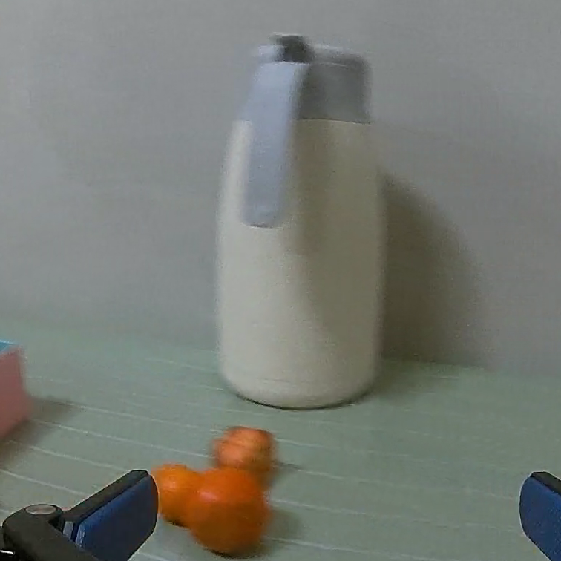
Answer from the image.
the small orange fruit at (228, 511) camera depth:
24.4 cm
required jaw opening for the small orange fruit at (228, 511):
3.7 cm
